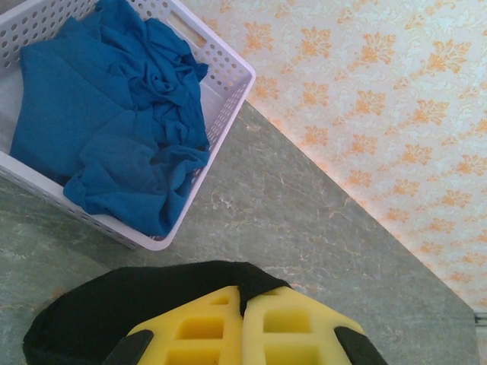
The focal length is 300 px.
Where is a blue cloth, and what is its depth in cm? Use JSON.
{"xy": [110, 125], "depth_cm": 35.0}
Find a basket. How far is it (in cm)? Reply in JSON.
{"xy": [33, 22], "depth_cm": 32.3}
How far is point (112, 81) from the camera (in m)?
0.375
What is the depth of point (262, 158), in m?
0.549
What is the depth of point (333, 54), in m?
0.480
